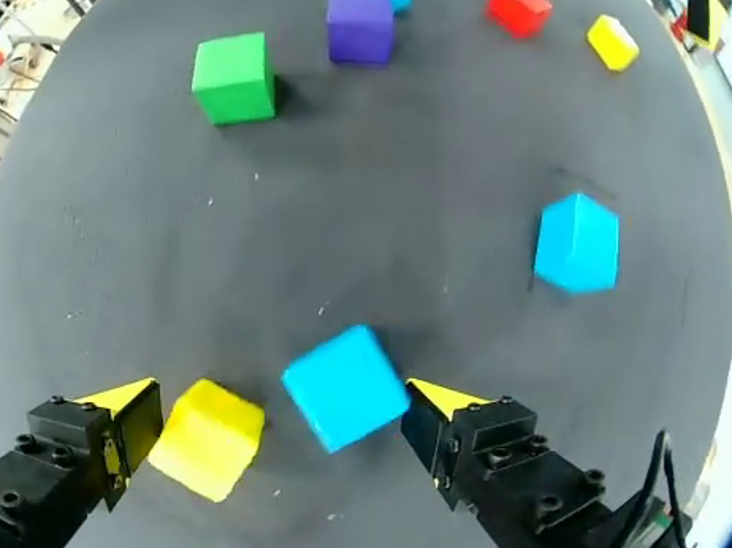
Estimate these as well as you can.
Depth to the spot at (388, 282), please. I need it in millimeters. 132
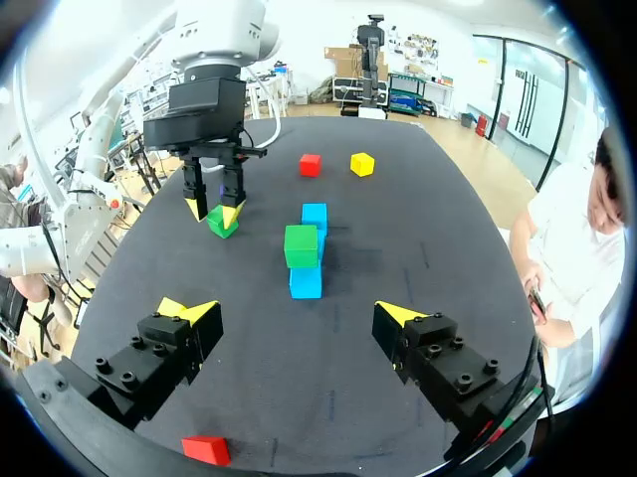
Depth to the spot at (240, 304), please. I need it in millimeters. 208
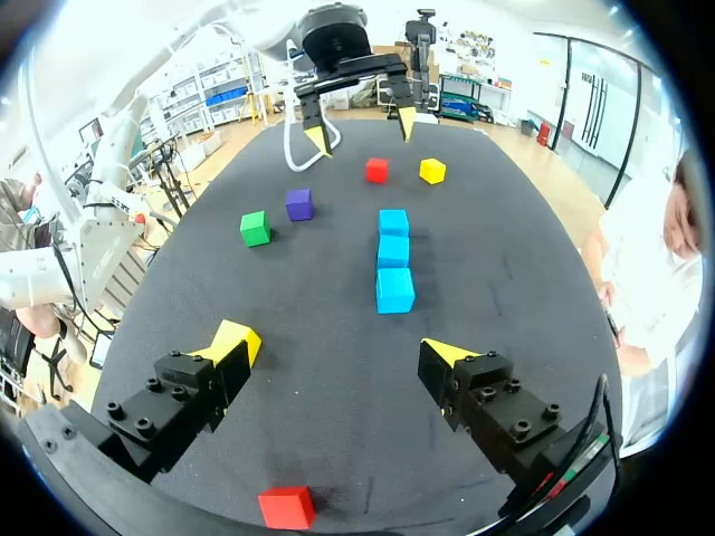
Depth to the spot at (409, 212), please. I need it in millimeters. 306
